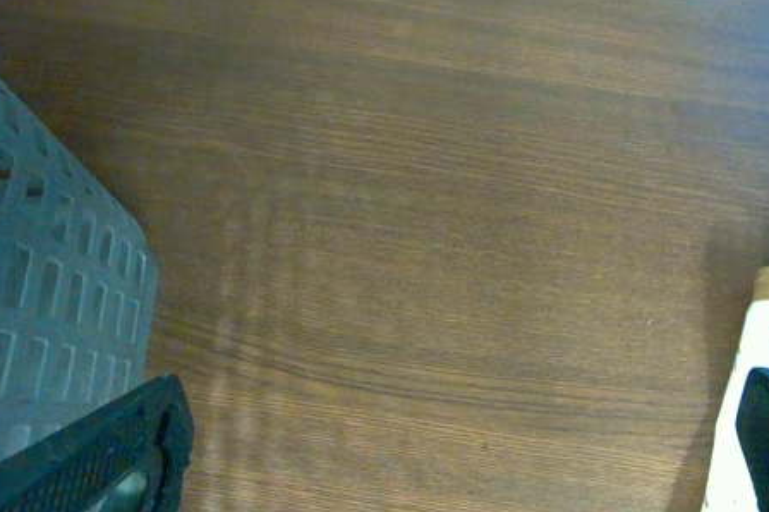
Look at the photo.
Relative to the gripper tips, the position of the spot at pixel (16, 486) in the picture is lower.
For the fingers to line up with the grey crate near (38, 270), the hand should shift 20.6 centimetres to the left.
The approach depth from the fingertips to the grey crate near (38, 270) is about 15.2 centimetres.
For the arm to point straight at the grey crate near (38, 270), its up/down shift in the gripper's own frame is 7.2 centimetres down.
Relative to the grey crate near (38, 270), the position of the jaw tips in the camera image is lower.
